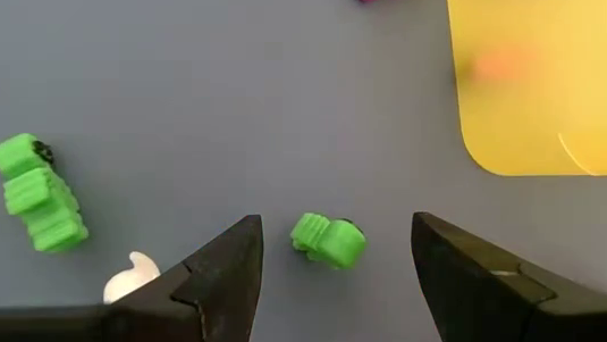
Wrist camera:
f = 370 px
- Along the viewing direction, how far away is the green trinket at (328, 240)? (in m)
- 0.102 metres
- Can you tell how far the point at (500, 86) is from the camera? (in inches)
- 5.1 inches
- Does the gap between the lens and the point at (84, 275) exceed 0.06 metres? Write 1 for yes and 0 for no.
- 1
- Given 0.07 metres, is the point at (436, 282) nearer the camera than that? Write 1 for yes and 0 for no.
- 0
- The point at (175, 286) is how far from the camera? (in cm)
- 6.4 centimetres
